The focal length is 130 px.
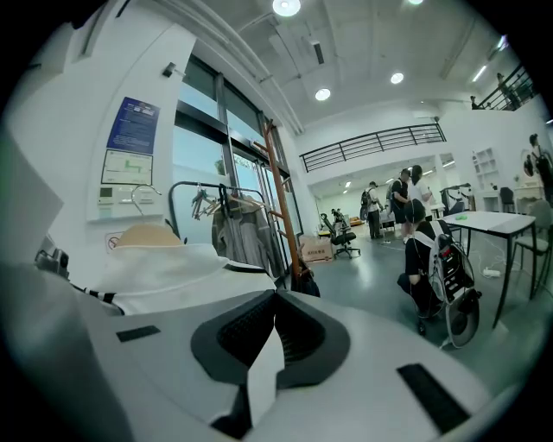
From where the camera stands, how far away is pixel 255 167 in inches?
91.86

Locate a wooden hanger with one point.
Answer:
[144,235]

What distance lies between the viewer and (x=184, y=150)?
1.118 meters

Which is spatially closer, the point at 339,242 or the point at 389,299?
the point at 389,299

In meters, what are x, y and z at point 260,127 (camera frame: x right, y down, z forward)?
(-0.445, -2.691, 3.142)

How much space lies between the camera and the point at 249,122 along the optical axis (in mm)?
2666

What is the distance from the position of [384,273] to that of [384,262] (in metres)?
0.432

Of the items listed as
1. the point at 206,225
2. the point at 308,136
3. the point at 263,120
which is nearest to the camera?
the point at 206,225

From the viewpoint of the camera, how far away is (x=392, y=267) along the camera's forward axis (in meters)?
1.746

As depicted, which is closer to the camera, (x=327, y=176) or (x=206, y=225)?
(x=206, y=225)

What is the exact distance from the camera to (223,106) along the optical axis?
1660 mm

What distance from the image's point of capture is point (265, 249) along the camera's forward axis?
1122mm

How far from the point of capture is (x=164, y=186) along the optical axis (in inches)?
25.41

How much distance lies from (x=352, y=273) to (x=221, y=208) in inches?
90.19

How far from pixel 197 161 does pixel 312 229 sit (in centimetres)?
352.3

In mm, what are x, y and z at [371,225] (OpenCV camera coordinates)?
(3099, 62, 3744)

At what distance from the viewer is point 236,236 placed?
113.7 cm

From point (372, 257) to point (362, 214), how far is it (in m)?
1.834
